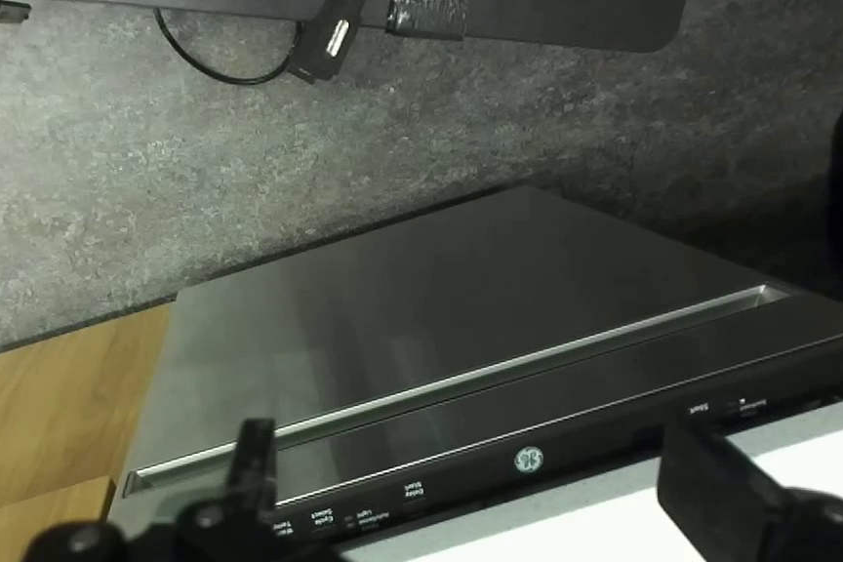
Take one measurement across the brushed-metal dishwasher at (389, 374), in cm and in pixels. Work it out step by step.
Physical size ≈ 56.6 cm
Endpoints: (129, 450), (752, 269)
Size in pixels = √((752 − 129)² + (450 − 269)²) = 649 px
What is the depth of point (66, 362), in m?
1.023
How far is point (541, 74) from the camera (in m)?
1.193
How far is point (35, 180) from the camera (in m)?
1.174
